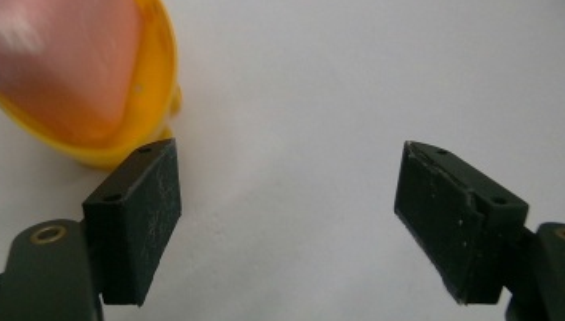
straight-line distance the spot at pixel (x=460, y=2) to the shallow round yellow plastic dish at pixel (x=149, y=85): 11.6 in
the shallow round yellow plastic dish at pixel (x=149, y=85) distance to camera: 5.8 in
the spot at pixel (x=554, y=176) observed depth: 9.2 in
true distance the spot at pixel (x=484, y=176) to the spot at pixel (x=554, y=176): 7.7 in
